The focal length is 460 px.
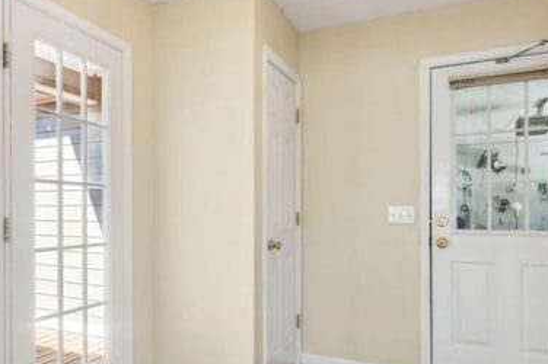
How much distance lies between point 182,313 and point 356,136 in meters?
1.69

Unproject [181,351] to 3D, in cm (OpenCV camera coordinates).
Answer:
(-57, 104, 269)

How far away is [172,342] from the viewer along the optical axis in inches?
107

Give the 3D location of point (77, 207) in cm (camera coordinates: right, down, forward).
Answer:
(-102, 13, 226)

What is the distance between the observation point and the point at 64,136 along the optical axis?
86.3 inches

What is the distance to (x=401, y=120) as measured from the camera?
10.6 feet

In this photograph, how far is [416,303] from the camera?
10.2 ft

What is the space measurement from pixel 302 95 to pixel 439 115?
0.91 metres

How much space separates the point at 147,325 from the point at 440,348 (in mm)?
1873

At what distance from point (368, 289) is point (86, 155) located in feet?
6.74

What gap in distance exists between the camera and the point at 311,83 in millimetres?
3459

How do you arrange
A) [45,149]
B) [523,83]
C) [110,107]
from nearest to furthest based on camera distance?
[45,149] → [110,107] → [523,83]

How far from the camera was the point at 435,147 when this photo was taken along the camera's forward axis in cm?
315

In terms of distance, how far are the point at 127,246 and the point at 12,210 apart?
82cm

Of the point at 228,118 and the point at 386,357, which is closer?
the point at 228,118

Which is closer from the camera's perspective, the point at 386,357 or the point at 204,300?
the point at 204,300

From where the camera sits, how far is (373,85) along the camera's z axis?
332 cm

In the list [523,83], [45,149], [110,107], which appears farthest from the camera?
[523,83]

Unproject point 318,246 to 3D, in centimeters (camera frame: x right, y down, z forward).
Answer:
(30, 48, 337)

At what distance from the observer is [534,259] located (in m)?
2.93

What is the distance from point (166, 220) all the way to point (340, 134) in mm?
1373

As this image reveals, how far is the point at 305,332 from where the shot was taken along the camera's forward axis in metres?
3.35

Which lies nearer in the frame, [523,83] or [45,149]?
[45,149]
